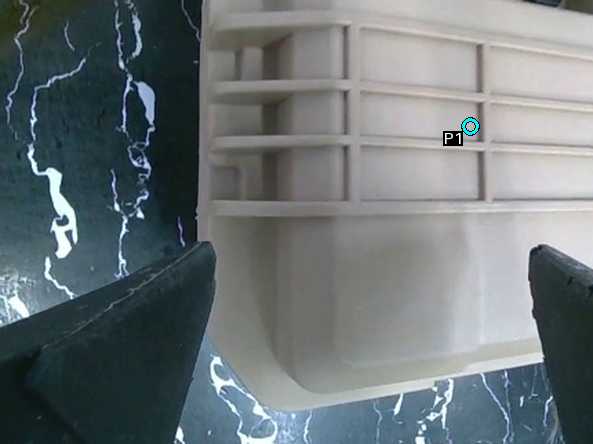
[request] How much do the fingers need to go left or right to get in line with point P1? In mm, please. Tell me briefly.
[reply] Estimate: 32 mm right.
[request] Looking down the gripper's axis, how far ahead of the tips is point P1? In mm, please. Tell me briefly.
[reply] About 46 mm.
